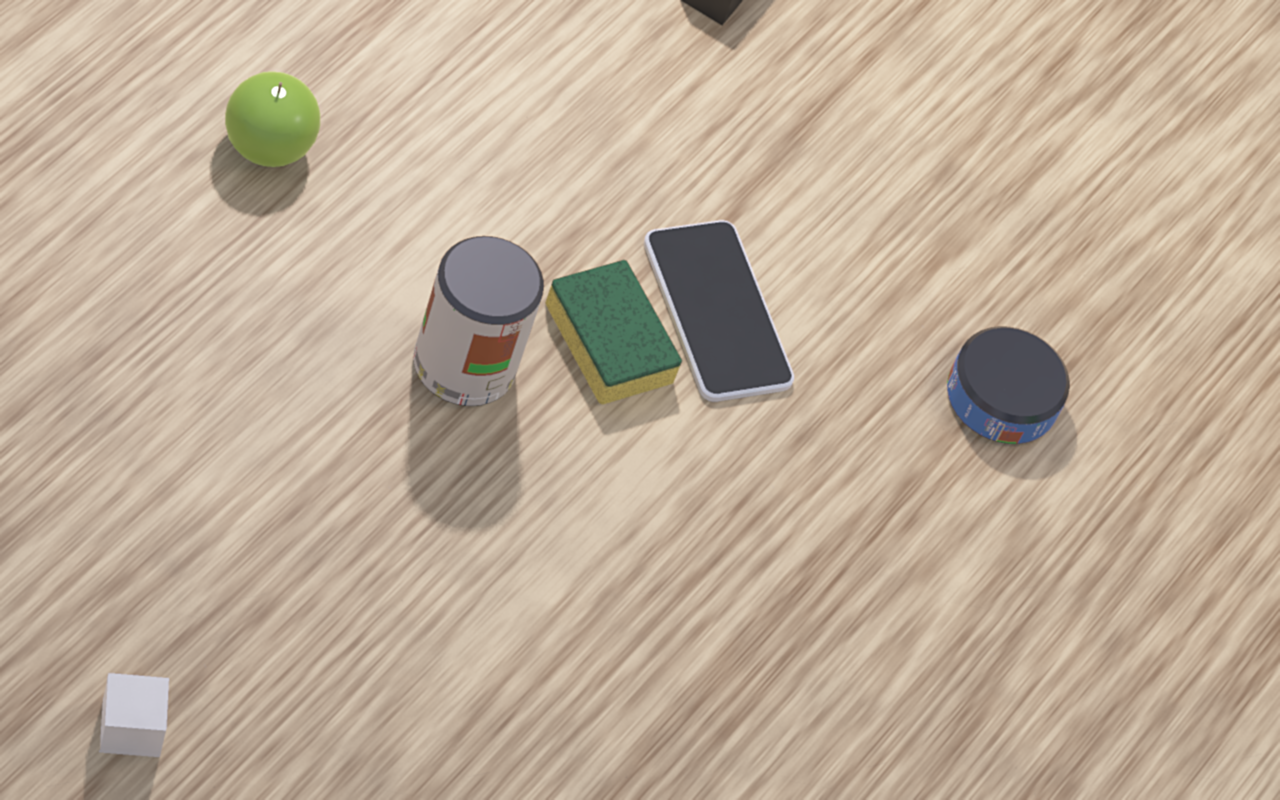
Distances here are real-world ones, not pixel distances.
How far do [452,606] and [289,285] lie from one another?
27.8 cm

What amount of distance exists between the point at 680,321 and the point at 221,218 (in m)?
0.34

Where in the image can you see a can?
[478, 320]

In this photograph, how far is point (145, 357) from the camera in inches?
101.78

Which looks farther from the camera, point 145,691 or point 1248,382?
point 1248,382

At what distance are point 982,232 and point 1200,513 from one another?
0.904 feet

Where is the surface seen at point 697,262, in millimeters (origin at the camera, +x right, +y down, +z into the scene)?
(42, -100, 2724)

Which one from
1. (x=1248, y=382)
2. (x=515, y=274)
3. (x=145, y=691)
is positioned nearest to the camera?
(x=145, y=691)

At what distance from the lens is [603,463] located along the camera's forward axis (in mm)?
2619

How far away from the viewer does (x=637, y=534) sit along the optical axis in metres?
2.59

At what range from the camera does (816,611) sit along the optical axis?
2.59m

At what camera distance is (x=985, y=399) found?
2.68m

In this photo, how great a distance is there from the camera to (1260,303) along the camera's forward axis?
9.281ft

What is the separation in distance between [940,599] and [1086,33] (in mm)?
557

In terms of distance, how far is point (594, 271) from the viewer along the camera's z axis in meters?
2.67

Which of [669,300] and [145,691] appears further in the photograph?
[669,300]

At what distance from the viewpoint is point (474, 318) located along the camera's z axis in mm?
2532

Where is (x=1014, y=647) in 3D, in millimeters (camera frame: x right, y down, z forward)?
(262, 173, 2608)
